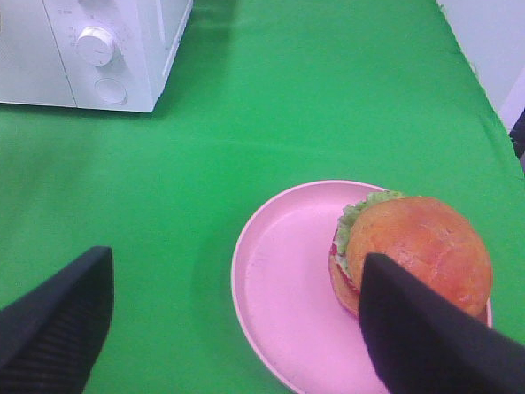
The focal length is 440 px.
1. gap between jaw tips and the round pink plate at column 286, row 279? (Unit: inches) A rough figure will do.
approx 11 inches
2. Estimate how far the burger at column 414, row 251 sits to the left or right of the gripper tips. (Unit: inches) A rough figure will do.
Roughly 5 inches right for the burger at column 414, row 251.
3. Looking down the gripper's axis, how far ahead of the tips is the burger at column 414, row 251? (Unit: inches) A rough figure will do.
About 6 inches.
